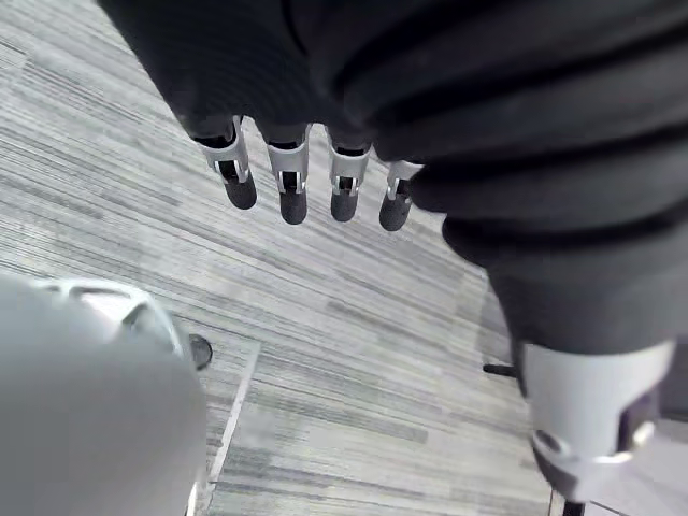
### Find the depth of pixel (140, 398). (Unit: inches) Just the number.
5.3

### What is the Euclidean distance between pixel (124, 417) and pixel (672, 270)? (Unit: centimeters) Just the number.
16.5

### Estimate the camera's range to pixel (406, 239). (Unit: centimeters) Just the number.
77.6

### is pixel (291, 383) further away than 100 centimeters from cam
no

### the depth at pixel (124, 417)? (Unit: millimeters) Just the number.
119

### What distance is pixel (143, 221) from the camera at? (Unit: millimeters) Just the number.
558

